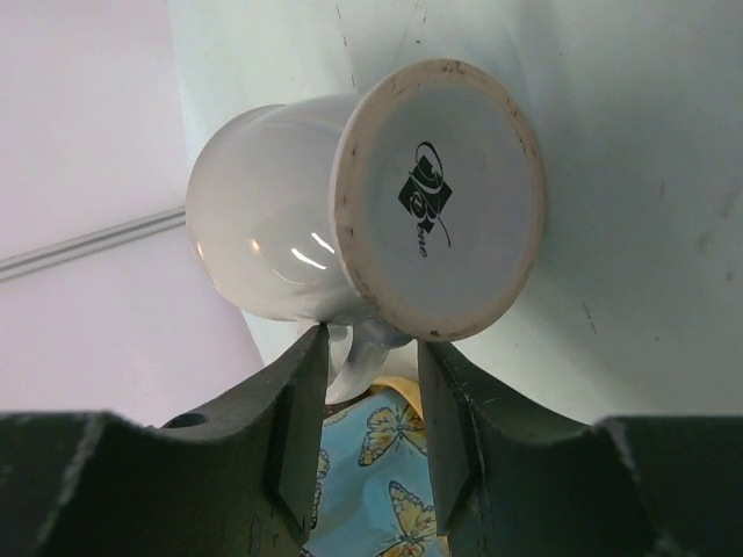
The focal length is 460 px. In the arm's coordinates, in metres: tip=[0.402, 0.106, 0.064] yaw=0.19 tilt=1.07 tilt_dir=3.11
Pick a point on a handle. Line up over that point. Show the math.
Handle: at (373, 341)
Spot straight below the gripper: (373, 332)
Offset right in the picture ≈ 0.005 m
Offset up in the picture ≈ 0.002 m
Picture right, in the arm's axes = (cos(yaw), sin(yaw)) = (cos(0.19), sin(0.19)) = (0.982, 0.189)
Picture up, in the arm's axes = (-sin(yaw), cos(yaw)) = (-0.189, 0.982)
Move = offset right × picture right + offset up × picture up = 0.005 × (0.982, 0.189) + 0.002 × (-0.189, 0.982) = (0.005, 0.003) m
New position = tip + move = (0.402, 0.106) + (0.005, 0.003) = (0.407, 0.109) m
Distance to move = √(0.005² + 0.003²) = 0.006 m
Already lined up (within 0.02 m)? 0.006 < 0.02, so yes
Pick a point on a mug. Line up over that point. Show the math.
Mug: at (380, 214)
Spot straight below the gripper: (373, 332)
Offset right in the picture ≈ 0.017 m
Offset up in the picture ≈ 0.056 m
Picture right, in the arm's axes = (cos(yaw), sin(yaw)) = (cos(0.19), sin(0.19)) = (0.982, 0.189)
Picture up, in the arm's axes = (-sin(yaw), cos(yaw)) = (-0.189, 0.982)
Move = offset right × picture right + offset up × picture up = 0.017 × (0.982, 0.189) + 0.056 × (-0.189, 0.982) = (0.006, 0.058) m
New position = tip + move = (0.402, 0.106) + (0.006, 0.058) = (0.408, 0.164) m
Distance to move = √(0.006² + 0.058²) = 0.058 m
Already lined up (within 0.02 m)? 0.058 ≥ 0.02, so no
